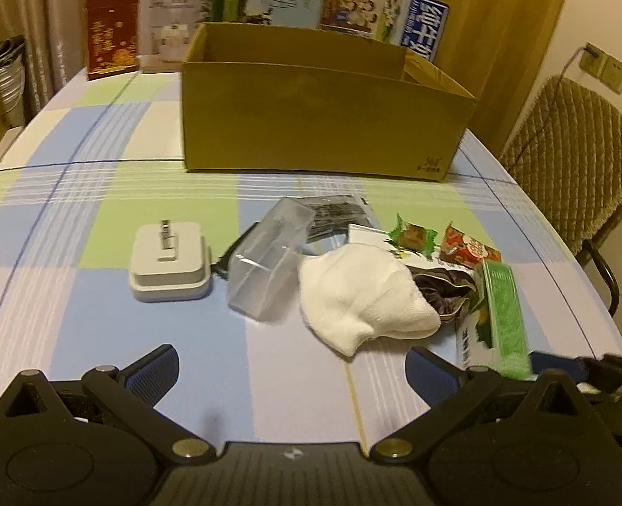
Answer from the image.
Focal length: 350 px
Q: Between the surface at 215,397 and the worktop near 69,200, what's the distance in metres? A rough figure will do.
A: That's roughly 0.27 m.
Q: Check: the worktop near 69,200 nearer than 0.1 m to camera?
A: No.
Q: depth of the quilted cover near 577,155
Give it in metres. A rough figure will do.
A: 0.71 m, roughly.
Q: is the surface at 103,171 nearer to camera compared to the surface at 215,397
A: No.
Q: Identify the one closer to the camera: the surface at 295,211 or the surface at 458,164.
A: The surface at 295,211 is the nearer one.
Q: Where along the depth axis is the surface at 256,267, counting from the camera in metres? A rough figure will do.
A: The depth is 0.23 m.
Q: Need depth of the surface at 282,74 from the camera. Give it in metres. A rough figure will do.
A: The surface at 282,74 sits about 0.30 m away.
